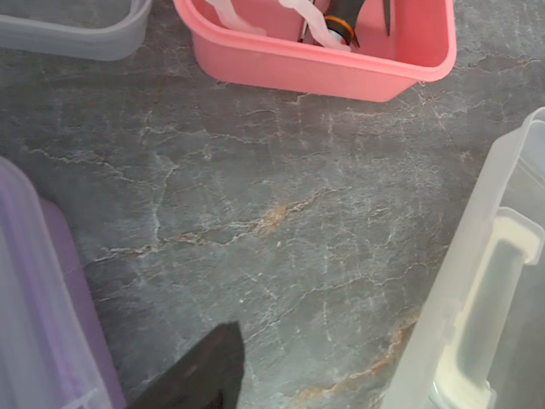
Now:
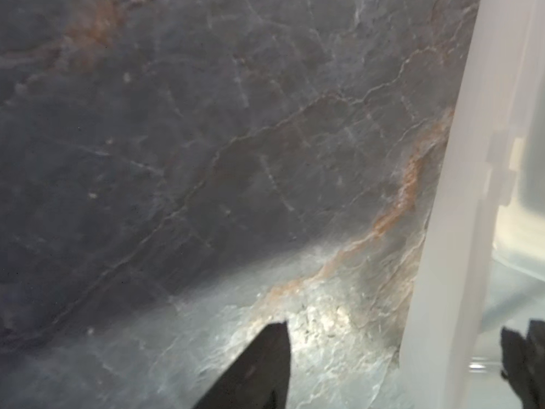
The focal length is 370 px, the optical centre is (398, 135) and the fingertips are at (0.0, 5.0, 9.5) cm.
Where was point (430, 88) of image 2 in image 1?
[419, 287]
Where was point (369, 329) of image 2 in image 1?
out of view
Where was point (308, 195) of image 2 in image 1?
[340, 333]
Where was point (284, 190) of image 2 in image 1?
[329, 326]
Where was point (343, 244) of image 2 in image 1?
[350, 372]
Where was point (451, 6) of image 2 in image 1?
[438, 243]
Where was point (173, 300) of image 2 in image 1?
[253, 377]
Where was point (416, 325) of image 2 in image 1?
out of view
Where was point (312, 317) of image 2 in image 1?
out of view
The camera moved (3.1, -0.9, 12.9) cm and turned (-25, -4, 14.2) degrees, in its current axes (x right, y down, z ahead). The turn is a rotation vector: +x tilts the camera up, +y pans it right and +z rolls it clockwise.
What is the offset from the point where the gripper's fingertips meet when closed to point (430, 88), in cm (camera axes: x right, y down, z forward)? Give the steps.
Match in image 1: (419, 287)
Lens distortion: small, but non-square pixels can throw off triangulation
Estimated depth: about 15.2 cm
Right of the camera = (x - centre x) * depth / focal length = (430 - 398) * 15.2 / 370 = 1.3 cm
Down from the camera = (y - centre y) * depth / focal length = (88 - 135) * 15.2 / 370 = -1.9 cm
Offset = (right, down, depth) - fingertips = (1.3, -1.9, 15.2) - (0.0, 5.0, 9.5) = (1.3, -6.9, 5.7) cm
Between the fingers? no
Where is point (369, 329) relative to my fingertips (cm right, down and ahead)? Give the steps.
Match in image 1: out of view, so can't triangulate
Estimated depth: about 14.8 cm
Right of the camera: about -1.2 cm
Down from the camera: about 7.3 cm
Offset = (right, down, depth) - fingertips = (-1.2, 7.3, 14.8) - (0.0, 5.0, 9.5) = (-1.2, 2.3, 5.3) cm
Between the fingers? no
